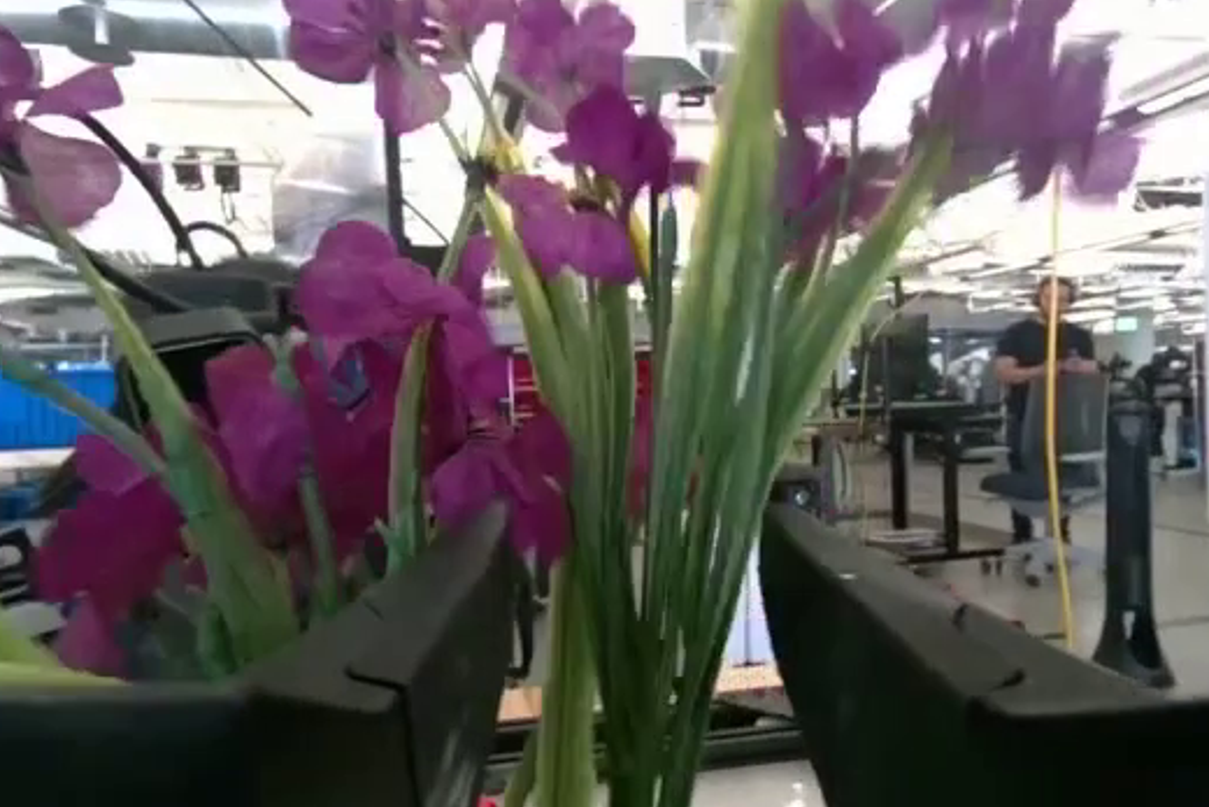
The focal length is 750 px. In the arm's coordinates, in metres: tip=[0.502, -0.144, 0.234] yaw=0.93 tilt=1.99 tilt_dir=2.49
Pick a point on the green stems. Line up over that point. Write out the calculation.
Green stems: at (617, 568)
Going straight down, the gripper lands at: (641, 538)
Offset right in the picture: about -0.003 m
Offset up in the picture: about 0.004 m
Picture right, in the arm's axes = (cos(yaw), sin(yaw)) = (cos(0.93), sin(0.93)) = (0.598, 0.802)
Picture up, in the arm's axes = (-sin(yaw), cos(yaw)) = (-0.802, 0.598)
Move = offset right * picture right + offset up * picture up = -0.003 * (0.598, 0.802) + 0.004 * (-0.802, 0.598) = (-0.005, 0.000) m
New position = tip + move = (0.502, -0.144) + (-0.005, 0.000) = (0.497, -0.144) m
Length of the move = sqrt((-0.005)^2 + 0.000^2) = 0.005 m
Lined up already (within 0.02 m)? 0.005 < 0.02, so yes
